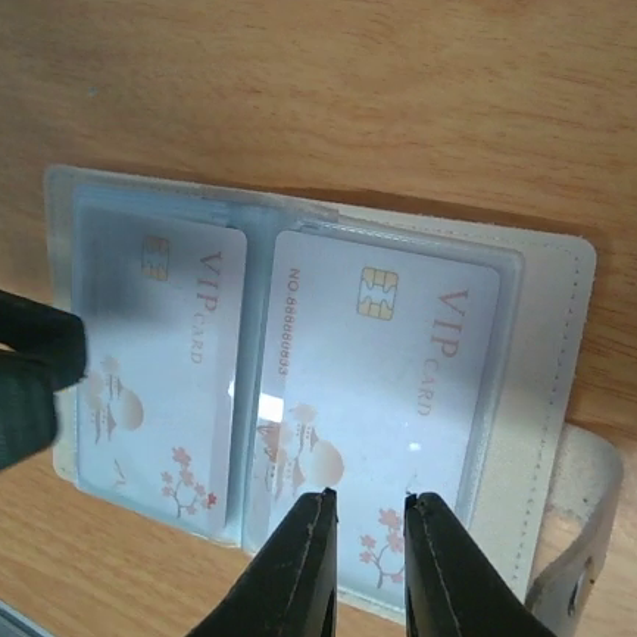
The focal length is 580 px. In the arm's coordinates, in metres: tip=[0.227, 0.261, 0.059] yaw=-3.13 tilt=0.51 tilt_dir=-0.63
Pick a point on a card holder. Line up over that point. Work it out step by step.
Card holder: pixel (290, 344)
Where the gripper would land: (446, 439)
Gap right in the image: about -0.040 m
Gap up in the image: about 0.019 m
Image right, in the arm's axes = (cos(yaw), sin(yaw)) = (cos(-3.13), sin(-3.13)) = (-1.000, -0.012)
Image up, in the arm's axes = (-sin(yaw), cos(yaw)) = (0.012, -1.000)
Move = gap right * image right + gap up * image up = -0.040 * (-1.000, -0.012) + 0.019 * (0.012, -1.000) = (0.040, -0.019) m
Goal = tip + move = (0.227, 0.261) + (0.040, -0.019) = (0.267, 0.242) m
Length of the move = sqrt(0.040^2 + (-0.019)^2) = 0.044 m
Lined up already (within 0.02 m)? 0.044 >= 0.02, so no
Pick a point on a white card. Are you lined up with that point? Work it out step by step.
White card: pixel (378, 333)
Where the gripper would land: (446, 439)
Gap right in the image: about -0.017 m
Gap up in the image: about 0.024 m
Image right, in the arm's axes = (cos(yaw), sin(yaw)) = (cos(-3.13), sin(-3.13)) = (-1.000, -0.012)
Image up, in the arm's axes = (-sin(yaw), cos(yaw)) = (0.012, -1.000)
Move = gap right * image right + gap up * image up = -0.017 * (-1.000, -0.012) + 0.024 * (0.012, -1.000) = (0.017, -0.024) m
Goal = tip + move = (0.227, 0.261) + (0.017, -0.024) = (0.244, 0.237) m
Length of the move = sqrt(0.017^2 + (-0.024)^2) = 0.029 m
Lined up (within 0.02 m)? 0.029 >= 0.02, so no
